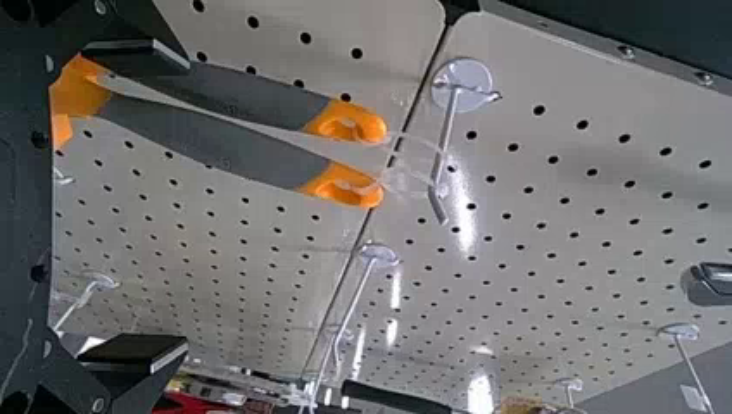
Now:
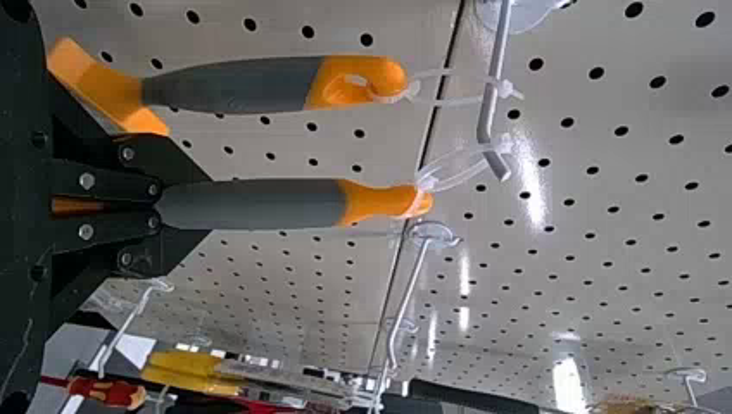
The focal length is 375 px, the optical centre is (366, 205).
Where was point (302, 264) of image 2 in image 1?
[256, 271]
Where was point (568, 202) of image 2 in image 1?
[488, 238]
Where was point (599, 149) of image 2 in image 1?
[512, 201]
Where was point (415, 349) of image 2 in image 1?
[349, 355]
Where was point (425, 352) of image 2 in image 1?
[357, 358]
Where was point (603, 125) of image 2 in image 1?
[516, 184]
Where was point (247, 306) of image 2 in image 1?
[193, 306]
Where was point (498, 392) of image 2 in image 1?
[419, 395]
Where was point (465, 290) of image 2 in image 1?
[399, 304]
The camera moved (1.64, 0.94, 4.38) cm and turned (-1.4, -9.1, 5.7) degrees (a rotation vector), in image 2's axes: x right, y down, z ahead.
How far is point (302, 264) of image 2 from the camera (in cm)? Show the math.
In image 1: (256, 271)
Lens distortion: small
Without the rotation = (256, 271) rotated by (1.4, 9.1, -5.7) degrees = (325, 267)
Disparity in x = 325 - 302 = 23 px
Pixels from centre = 325 - 366 = -41 px
Depth = (focal length * move right - pixels from centre * move ahead) / disparity = (375 * 1.64 - (-41) * 4.38) / 23 = (615 - (-179.58)) / 23 = 794.58 / 23 = 34.5 cm
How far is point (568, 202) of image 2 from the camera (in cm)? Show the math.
In image 1: (488, 238)
Lens distortion: small
Without the rotation = (488, 238) rotated by (1.4, 9.1, -5.7) degrees = (560, 215)
Disparity in y = 215 - 202 = 13 px
Pixels from centre = 215 - 205 = 10 px
Depth = (focal length * move down - pixels from centre * move ahead) / disparity = (375 * 0.94 - 10 * 4.38) / 13 = (352.5 - 43.8) / 13 = 308.7 / 13 = 23.7 cm
